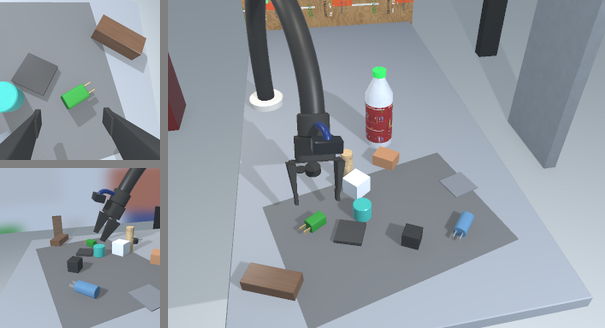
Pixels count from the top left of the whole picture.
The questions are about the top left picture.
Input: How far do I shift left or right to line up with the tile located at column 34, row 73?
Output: 54 mm to the left
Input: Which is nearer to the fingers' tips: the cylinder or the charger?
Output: the charger
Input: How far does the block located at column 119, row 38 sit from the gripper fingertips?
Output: approx. 158 mm
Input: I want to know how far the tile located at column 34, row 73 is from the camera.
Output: approx. 156 mm
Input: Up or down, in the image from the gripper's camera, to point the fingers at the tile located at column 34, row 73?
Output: up
